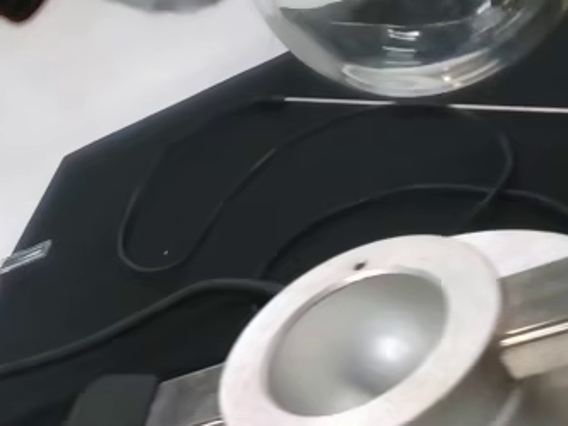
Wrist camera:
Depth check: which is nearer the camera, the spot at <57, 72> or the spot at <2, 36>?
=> spot at <57, 72>
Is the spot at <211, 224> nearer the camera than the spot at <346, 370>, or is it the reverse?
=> spot at <346, 370>
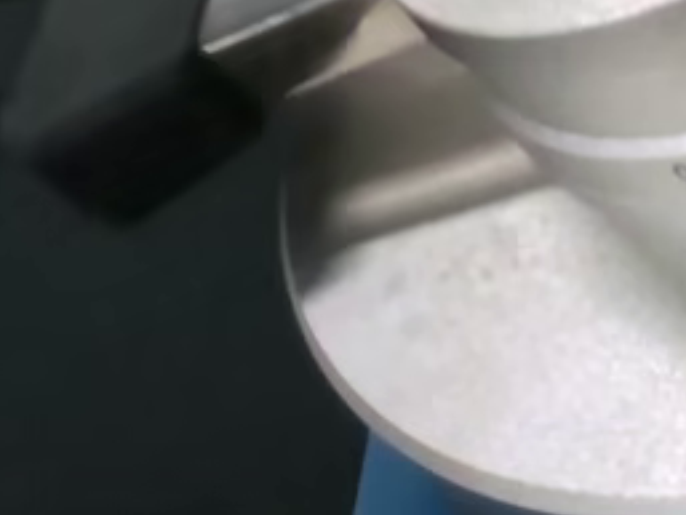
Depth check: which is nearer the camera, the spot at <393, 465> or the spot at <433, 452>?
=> spot at <433, 452>
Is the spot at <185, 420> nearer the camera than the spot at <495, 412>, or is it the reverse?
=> spot at <495, 412>
